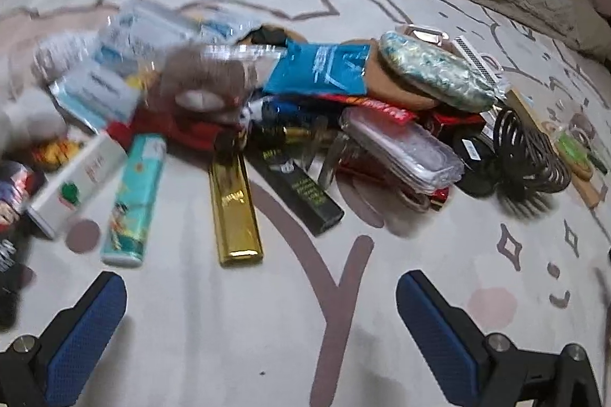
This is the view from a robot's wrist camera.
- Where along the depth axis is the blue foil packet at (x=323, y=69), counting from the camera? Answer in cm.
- ~20.0 centimetres
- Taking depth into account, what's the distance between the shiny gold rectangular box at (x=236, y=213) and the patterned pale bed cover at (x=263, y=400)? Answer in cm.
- ~9.0 centimetres
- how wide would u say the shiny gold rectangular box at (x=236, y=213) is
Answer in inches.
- ~0.8 inches
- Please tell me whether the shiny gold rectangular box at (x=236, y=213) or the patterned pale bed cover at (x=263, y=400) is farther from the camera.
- the shiny gold rectangular box
